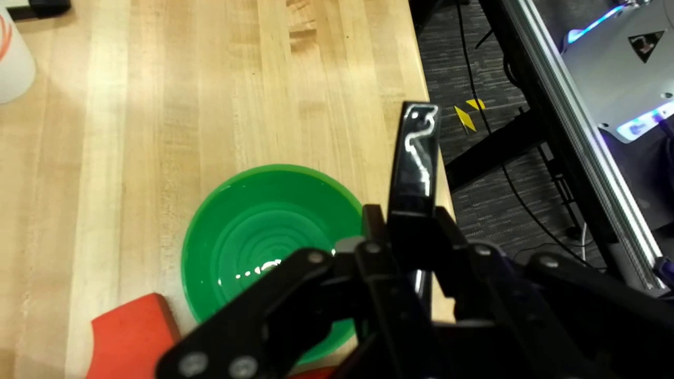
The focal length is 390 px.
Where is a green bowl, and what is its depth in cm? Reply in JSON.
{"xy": [274, 205], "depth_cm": 28.0}
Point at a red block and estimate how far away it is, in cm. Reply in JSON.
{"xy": [132, 337], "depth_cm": 21.6}
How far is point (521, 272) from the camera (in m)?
0.121
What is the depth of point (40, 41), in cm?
29.6
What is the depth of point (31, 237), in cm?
25.5
